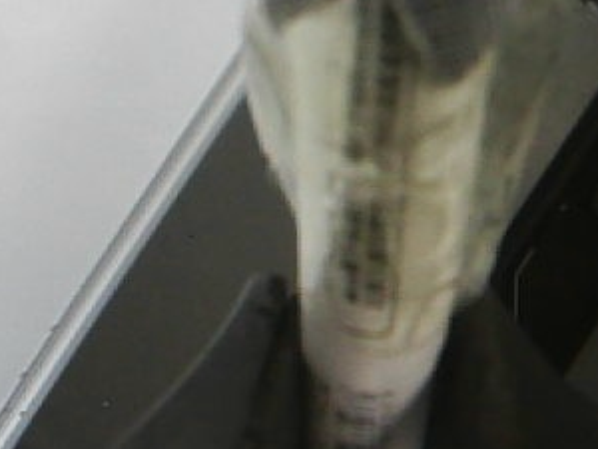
Input: what is the distance from camera to the spot at pixel column 323, row 274 minus the distance to the spot at pixel column 483, row 46
Give it in centimetres.
Output: 2.1 cm
Input: Estimate how far from the lens the spot at pixel column 395, row 66 is.
Options: 4.3 cm | 10.7 cm | 6.8 cm
Output: 6.8 cm
Input: Say the depth of the white marker near column 383, row 134.
Options: 7.3 cm | 0.8 cm | 1.7 cm | 3.5 cm
Output: 7.3 cm
Input: please estimate depth for the spot at pixel column 365, row 136
Options: 4.8 cm | 7.4 cm
Output: 7.4 cm
Input: Determine whether the spot at pixel column 577, row 254 or the spot at pixel column 427, row 66 is closer to the camera.
Options: the spot at pixel column 577, row 254 | the spot at pixel column 427, row 66
Output: the spot at pixel column 427, row 66
Input: What distance is there between the spot at pixel column 577, row 254 and the spot at pixel column 365, row 136?
Options: 119.5 cm | 59.8 cm | 84.6 cm
Output: 84.6 cm
